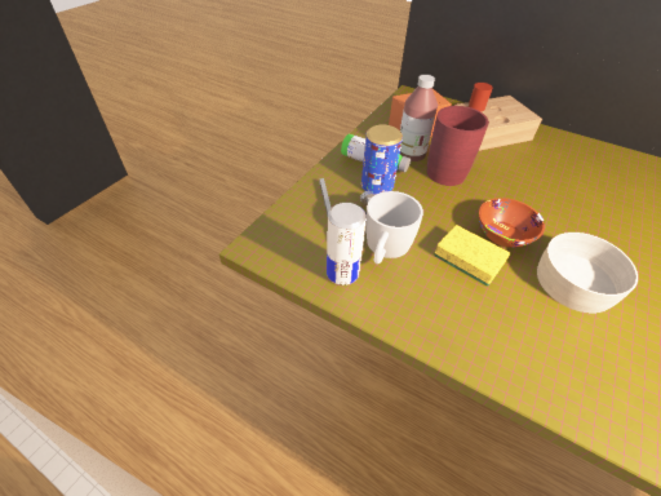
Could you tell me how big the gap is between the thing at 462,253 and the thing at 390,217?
39 millimetres
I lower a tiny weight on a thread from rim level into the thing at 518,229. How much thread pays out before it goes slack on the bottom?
37 millimetres
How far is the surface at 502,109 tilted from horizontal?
2 deg
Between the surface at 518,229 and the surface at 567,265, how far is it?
103 millimetres
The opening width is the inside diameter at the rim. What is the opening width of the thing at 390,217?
83 millimetres
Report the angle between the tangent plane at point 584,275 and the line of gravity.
90 deg
